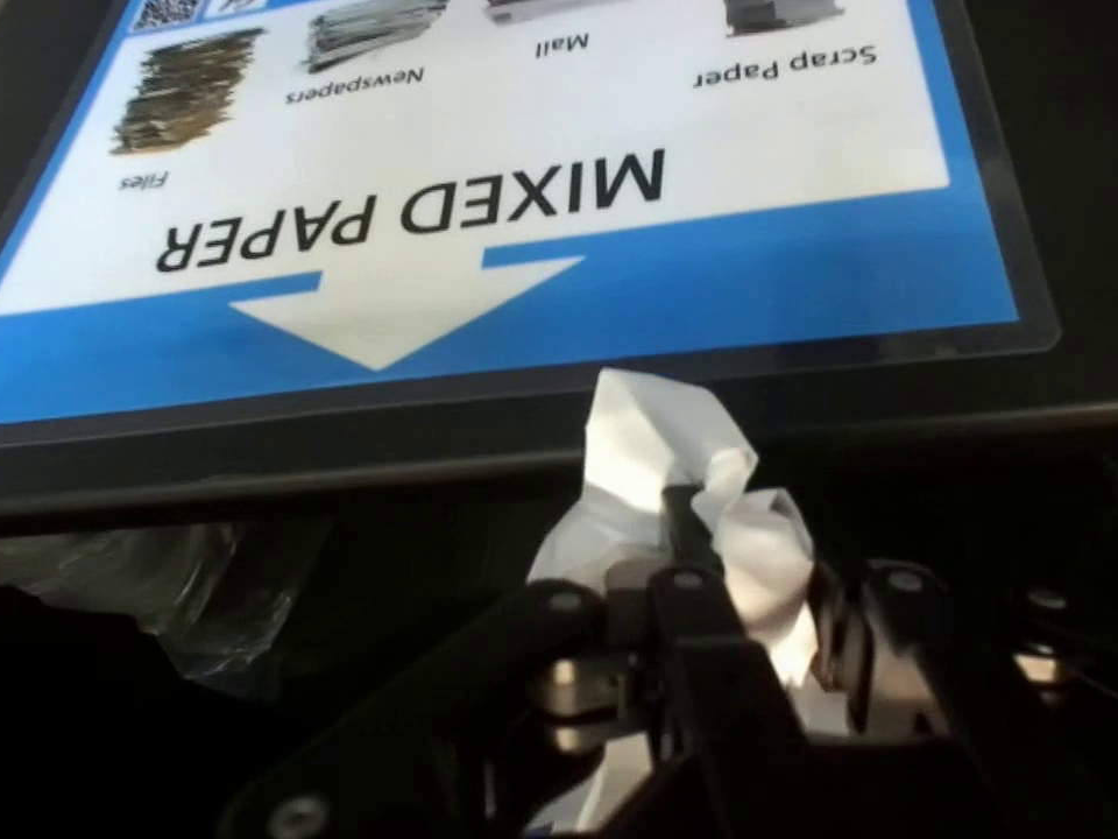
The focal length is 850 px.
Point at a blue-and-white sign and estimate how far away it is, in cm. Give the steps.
Location: (381, 190)
Endpoints: (21, 217), (963, 121)
Apparent span = sqrt((963 - 21)^2 + (217 - 121)^2) = 947 px
Real span: about 28.3 cm
Depth = focal length * real span / apparent span = 850 * 28.3 / 947 = 25.4 cm
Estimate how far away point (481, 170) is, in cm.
23.5
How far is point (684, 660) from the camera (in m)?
0.10
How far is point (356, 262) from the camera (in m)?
0.23
